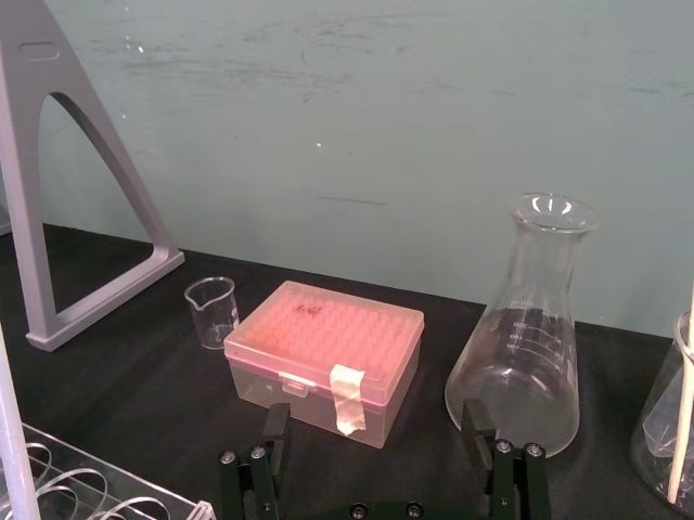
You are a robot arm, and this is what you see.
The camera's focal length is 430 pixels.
Question: What's the camera depth reading for pixel column 287, row 221? A rough figure will do.
Answer: 30 inches or so.

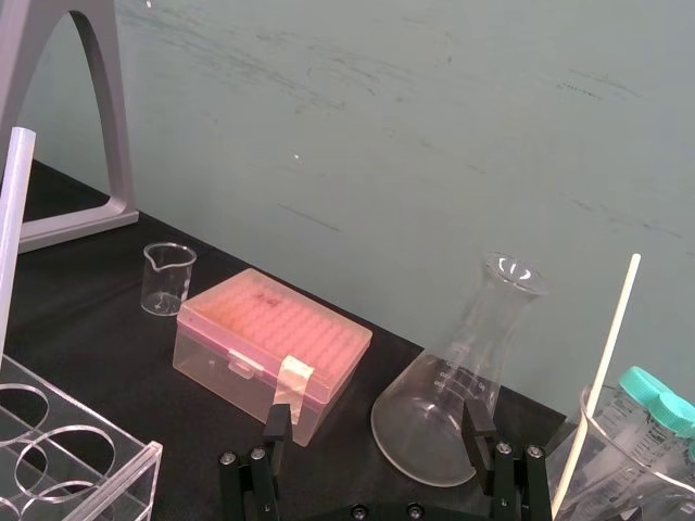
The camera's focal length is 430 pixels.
Question: What's the camera depth reading for pixel column 158, row 244? A rough figure will do.
Answer: 14 inches or so.

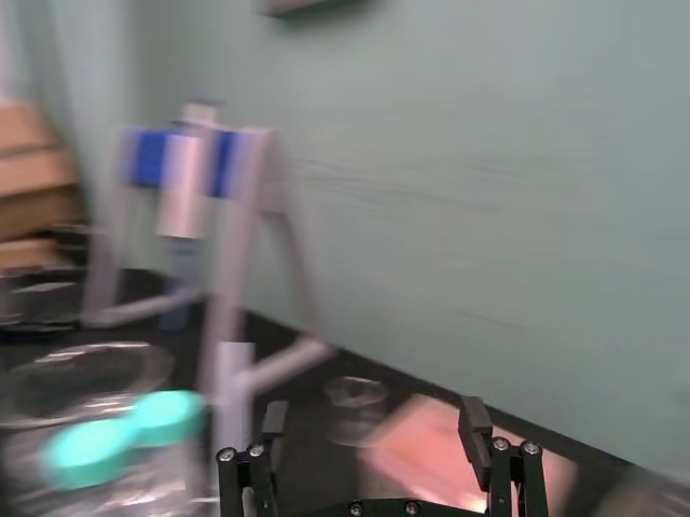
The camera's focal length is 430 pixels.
Question: What's the camera depth reading for pixel column 568, row 116? A rough figure will do.
Answer: 22 inches or so.

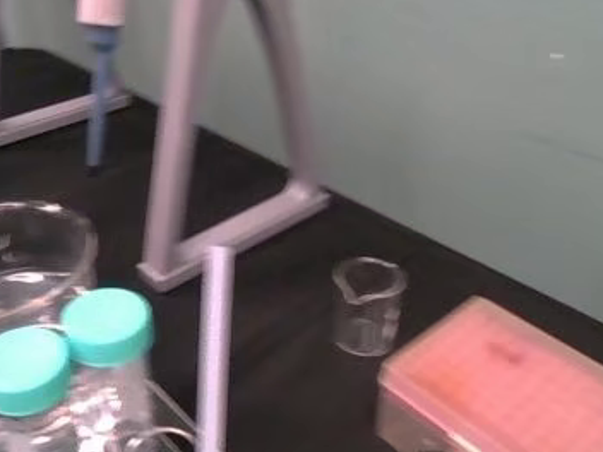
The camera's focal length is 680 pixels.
Question: What's the camera depth reading for pixel column 83, row 362? A rough figure will do.
Answer: 10 inches or so.

